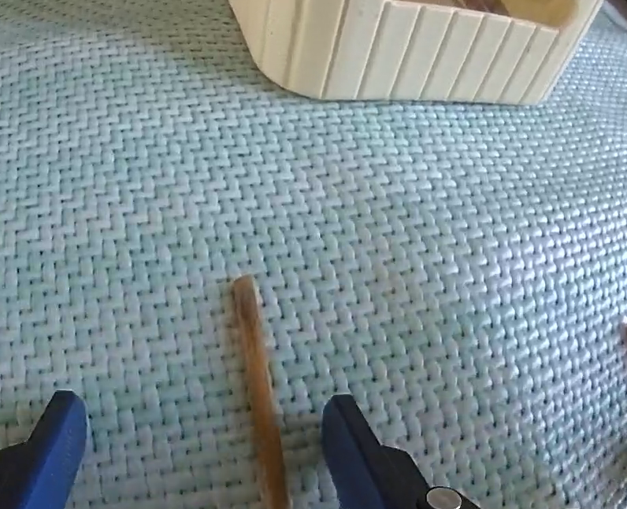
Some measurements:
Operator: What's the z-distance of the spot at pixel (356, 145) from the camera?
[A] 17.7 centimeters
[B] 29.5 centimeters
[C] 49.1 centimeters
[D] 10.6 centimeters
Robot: [A]
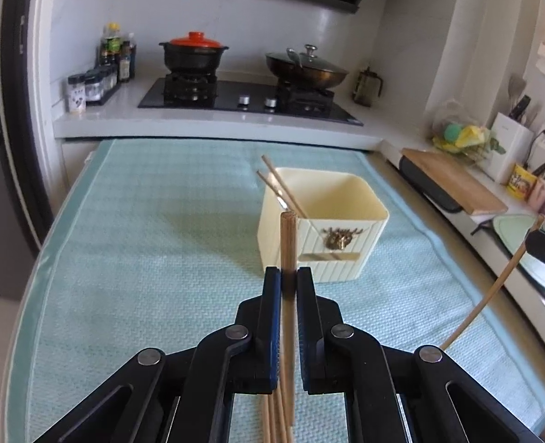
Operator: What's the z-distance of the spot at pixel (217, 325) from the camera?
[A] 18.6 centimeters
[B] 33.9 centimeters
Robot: [B]
